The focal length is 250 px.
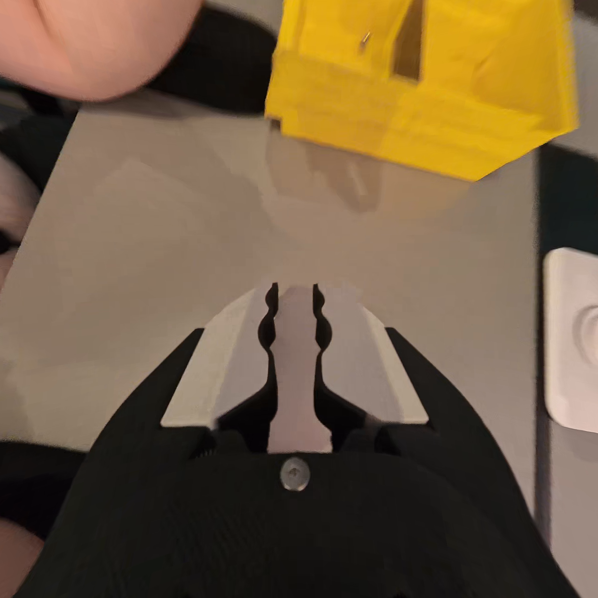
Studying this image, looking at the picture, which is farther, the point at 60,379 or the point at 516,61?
the point at 516,61

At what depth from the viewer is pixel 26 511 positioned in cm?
19.7

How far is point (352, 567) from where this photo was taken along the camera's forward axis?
39 millimetres

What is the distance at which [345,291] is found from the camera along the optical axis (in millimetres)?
286

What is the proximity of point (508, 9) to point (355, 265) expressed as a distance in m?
0.368

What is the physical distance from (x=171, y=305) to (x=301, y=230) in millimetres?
162

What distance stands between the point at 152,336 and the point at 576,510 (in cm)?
50.3

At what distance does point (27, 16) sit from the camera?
211 mm

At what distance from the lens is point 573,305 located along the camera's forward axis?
12.77 inches

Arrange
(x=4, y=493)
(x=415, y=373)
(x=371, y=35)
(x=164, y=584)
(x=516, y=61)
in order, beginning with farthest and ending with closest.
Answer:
(x=371, y=35), (x=516, y=61), (x=4, y=493), (x=415, y=373), (x=164, y=584)

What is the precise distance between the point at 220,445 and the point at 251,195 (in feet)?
0.916

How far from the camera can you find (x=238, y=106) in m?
0.294

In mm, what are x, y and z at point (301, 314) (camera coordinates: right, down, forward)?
(3, 17, 275)

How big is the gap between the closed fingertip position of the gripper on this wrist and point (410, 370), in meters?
0.082

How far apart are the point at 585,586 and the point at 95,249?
63.0 cm

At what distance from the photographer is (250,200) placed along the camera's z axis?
287 mm

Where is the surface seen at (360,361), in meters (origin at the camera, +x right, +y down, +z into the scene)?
(0.020, 0.020, 0.081)

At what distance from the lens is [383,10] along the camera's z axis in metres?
0.322

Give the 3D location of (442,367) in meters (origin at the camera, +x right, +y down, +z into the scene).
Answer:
(0.165, 0.079, 0.288)

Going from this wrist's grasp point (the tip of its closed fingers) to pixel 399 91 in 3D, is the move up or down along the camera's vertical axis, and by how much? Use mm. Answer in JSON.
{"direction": "up", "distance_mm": 181}

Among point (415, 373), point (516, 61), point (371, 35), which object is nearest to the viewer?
point (415, 373)

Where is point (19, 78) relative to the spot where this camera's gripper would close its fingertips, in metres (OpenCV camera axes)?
(-0.273, -0.211, 0.101)

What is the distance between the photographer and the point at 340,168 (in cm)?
31.2

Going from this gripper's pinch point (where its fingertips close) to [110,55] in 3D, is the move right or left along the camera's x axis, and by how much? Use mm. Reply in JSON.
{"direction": "left", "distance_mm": 169}

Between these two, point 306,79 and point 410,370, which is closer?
point 410,370

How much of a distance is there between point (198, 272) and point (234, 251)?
0.044 metres
